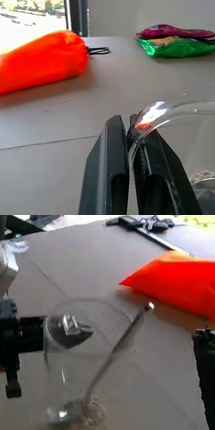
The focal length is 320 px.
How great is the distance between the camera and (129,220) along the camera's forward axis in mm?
759

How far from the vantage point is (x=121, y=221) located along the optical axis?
765 millimetres

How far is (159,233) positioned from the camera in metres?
0.728

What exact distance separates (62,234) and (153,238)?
0.201 m

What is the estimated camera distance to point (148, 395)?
0.343 meters

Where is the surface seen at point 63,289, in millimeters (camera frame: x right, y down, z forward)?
(-71, -54, 509)

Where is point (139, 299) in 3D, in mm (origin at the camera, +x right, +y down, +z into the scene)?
(47, -35, 498)

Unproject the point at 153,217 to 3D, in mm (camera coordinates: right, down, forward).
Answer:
(106, -247, 761)

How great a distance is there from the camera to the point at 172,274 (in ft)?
1.586

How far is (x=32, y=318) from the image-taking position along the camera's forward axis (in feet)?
0.819

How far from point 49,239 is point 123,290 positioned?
0.261m

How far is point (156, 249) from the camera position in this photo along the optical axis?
664 mm

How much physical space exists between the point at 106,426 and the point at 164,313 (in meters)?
0.217

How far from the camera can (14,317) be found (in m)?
0.235

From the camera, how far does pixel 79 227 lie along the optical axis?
75.1 cm

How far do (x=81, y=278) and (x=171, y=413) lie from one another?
28.9 centimetres
